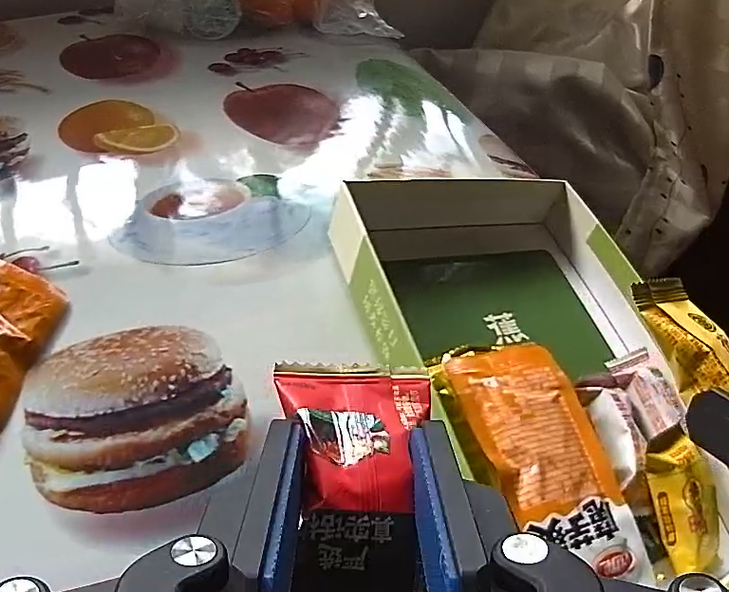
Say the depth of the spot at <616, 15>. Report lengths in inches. 25.0
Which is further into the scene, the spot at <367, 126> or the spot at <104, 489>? spot at <367, 126>
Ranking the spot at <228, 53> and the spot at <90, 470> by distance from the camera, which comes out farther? spot at <228, 53>
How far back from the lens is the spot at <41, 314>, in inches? 9.0
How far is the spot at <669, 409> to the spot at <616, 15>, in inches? 23.1
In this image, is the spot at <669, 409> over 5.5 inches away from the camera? yep
